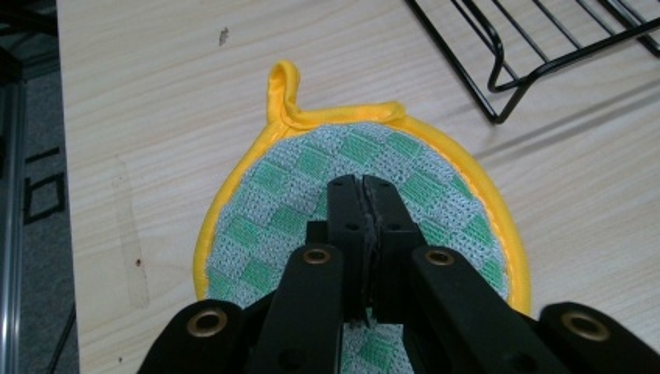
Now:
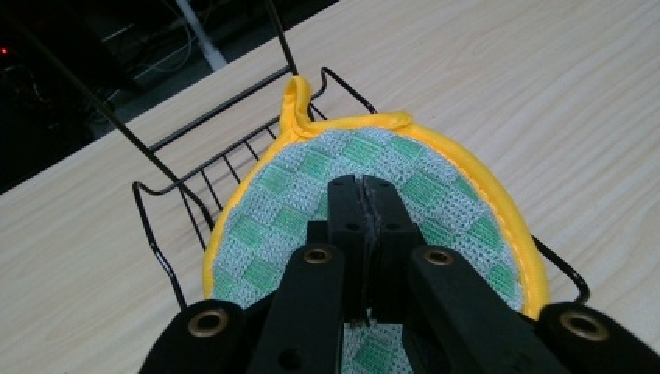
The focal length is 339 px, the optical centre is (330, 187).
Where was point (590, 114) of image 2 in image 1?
out of view
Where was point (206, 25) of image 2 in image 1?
out of view
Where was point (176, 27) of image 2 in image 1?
out of view
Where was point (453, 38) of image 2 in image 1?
out of view
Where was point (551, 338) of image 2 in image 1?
on the gripper
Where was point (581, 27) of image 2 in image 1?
out of view
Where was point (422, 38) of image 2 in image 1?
out of view
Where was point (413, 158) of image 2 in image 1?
moved
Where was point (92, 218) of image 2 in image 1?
out of view
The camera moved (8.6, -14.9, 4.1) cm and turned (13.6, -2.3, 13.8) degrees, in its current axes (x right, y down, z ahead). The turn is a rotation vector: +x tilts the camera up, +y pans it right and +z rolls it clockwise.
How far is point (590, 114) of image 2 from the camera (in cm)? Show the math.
Same point in image 1: out of view, so can't triangulate
Depth by eye ≈ 22.5 cm
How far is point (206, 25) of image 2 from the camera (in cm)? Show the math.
Same point in image 1: out of view, so can't triangulate
Depth by eye ≈ 177.8 cm
